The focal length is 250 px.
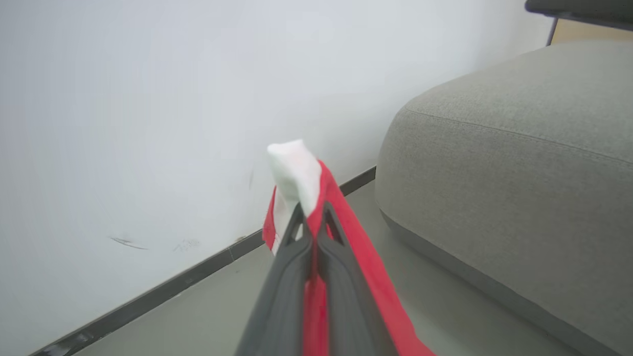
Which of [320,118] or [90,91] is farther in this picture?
[320,118]

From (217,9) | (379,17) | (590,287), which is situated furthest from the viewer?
(379,17)

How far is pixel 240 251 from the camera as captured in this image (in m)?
0.62

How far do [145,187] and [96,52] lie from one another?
22.0 centimetres

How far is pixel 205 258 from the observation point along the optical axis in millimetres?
569

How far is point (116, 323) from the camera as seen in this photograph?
19.45 inches

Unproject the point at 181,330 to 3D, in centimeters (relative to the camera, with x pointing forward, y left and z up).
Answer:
(50.7, 27.7, -31.2)

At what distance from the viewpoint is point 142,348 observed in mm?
475

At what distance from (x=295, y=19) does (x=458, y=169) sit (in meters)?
0.41

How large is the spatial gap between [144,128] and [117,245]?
0.22m

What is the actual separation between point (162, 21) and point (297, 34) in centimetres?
24.4

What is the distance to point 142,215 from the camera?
453 millimetres

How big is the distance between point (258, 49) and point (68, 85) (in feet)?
0.97

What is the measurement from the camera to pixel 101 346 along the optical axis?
476mm

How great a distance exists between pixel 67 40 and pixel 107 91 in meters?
0.08

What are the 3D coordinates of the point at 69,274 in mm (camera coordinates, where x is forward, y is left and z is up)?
(411, 423, -166)

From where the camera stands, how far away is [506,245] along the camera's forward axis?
33.4cm

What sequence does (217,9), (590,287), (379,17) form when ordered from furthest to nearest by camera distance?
(379,17) → (217,9) → (590,287)

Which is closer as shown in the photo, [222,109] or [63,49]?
[63,49]

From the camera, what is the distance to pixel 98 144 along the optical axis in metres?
0.38

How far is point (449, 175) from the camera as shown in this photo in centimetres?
37.6

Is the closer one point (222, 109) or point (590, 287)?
point (590, 287)

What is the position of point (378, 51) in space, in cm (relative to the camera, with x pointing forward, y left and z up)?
(65.0, -16.2, 33.2)
